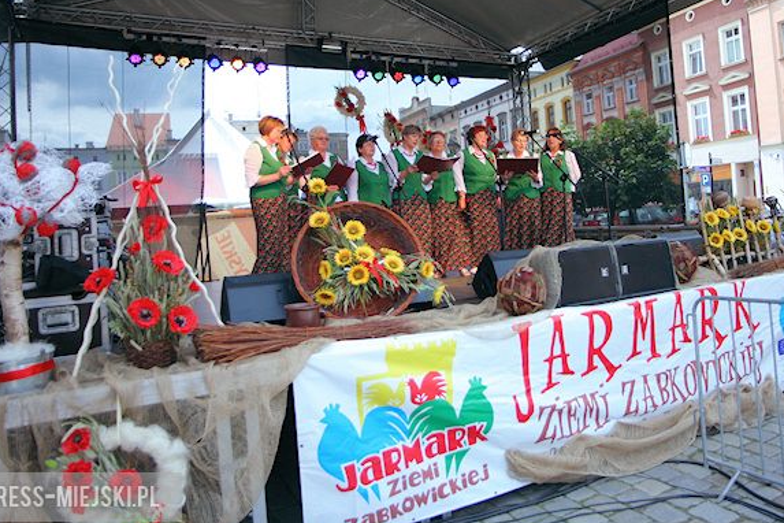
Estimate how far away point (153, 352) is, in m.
2.01
